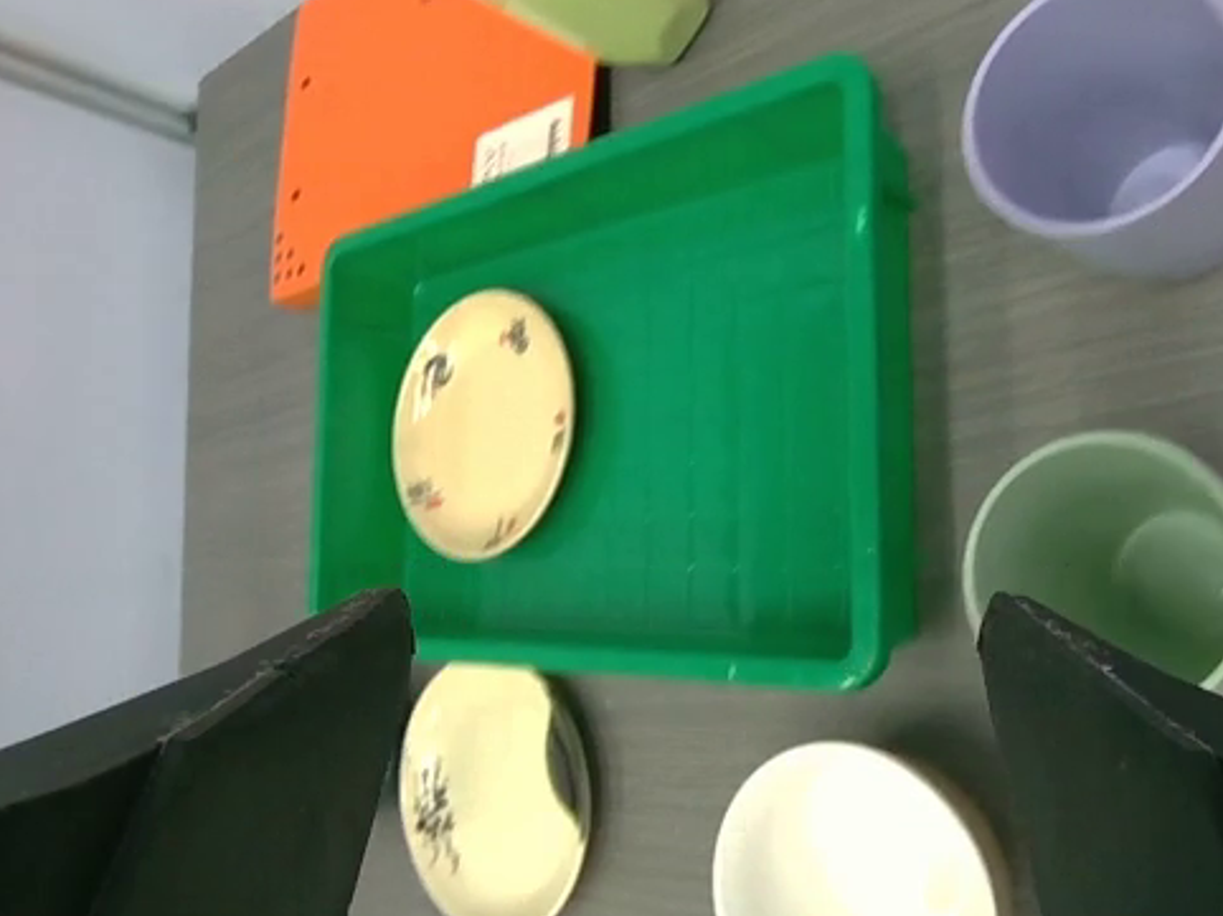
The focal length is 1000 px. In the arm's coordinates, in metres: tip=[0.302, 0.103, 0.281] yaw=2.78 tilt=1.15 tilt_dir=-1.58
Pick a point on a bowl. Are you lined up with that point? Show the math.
Bowl: at (861, 886)
Going straight down, the gripper lands at: (1147, 628)
Gap right in the image ≈ -0.114 m
Gap up in the image ≈ -0.105 m
Image right, in the arm's axes = (cos(yaw), sin(yaw)) = (cos(2.78), sin(2.78)) = (-0.935, 0.354)
Image up, in the arm's axes = (-sin(yaw), cos(yaw)) = (-0.354, -0.935)
Move = gap right × image right + gap up × image up = -0.114 × (-0.935, 0.354) + (-0.105) × (-0.354, -0.935) = (0.144, 0.058) m
New position = tip + move = (0.302, 0.103) + (0.144, 0.058) = (0.446, 0.161) m
Distance to move = √(0.144² + 0.058²) = 0.155 m
Lined up (within 0.02 m)? 0.155 ≥ 0.02, so no
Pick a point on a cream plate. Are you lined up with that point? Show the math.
Cream plate: at (488, 397)
Going straight down, the gripper lands at: (1147, 628)
Gap right in the image ≈ -0.346 m
Gap up in the image ≈ 0.130 m
Image right, in the arm's axes = (cos(yaw), sin(yaw)) = (cos(2.78), sin(2.78)) = (-0.935, 0.354)
Image up, in the arm's axes = (-sin(yaw), cos(yaw)) = (-0.354, -0.935)
Move = gap right × image right + gap up × image up = -0.346 × (-0.935, 0.354) + 0.130 × (-0.354, -0.935) = (0.277, -0.244) m
New position = tip + move = (0.302, 0.103) + (0.277, -0.244) = (0.579, -0.141) m
Distance to move = √(0.277² + (-0.244)²) = 0.369 m
Lined up (within 0.02 m)? 0.369 ≥ 0.02, so no
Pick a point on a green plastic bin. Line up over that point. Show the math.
Green plastic bin: at (714, 252)
Going straight down, the gripper lands at: (1147, 628)
Gap right in the image ≈ -0.190 m
Gap up in the image ≈ 0.183 m
Image right, in the arm's axes = (cos(yaw), sin(yaw)) = (cos(2.78), sin(2.78)) = (-0.935, 0.354)
Image up, in the arm's axes = (-sin(yaw), cos(yaw)) = (-0.354, -0.935)
Move = gap right × image right + gap up × image up = -0.190 × (-0.935, 0.354) + 0.183 × (-0.354, -0.935) = (0.113, -0.238) m
New position = tip + move = (0.302, 0.103) + (0.113, -0.238) = (0.415, -0.135) m
Distance to move = √(0.113² + (-0.238)²) = 0.263 m
Already lined up (within 0.02 m)? 0.263 ≥ 0.02, so no
